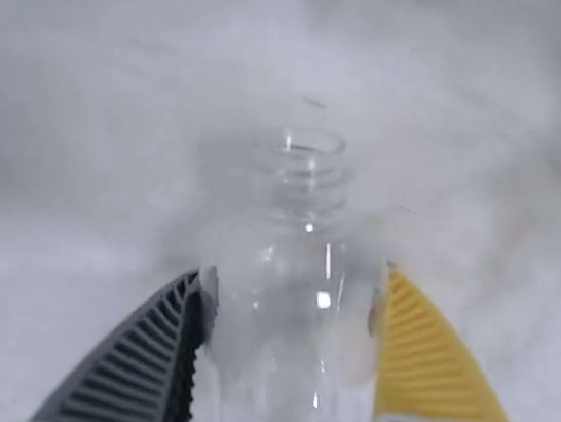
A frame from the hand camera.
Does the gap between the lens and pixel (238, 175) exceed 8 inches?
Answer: No.
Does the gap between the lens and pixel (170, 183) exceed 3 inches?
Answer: Yes.
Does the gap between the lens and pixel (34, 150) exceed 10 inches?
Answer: No.
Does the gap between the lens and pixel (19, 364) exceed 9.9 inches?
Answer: No.
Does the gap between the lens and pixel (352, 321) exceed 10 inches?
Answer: No.
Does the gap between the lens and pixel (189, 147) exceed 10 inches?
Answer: No.
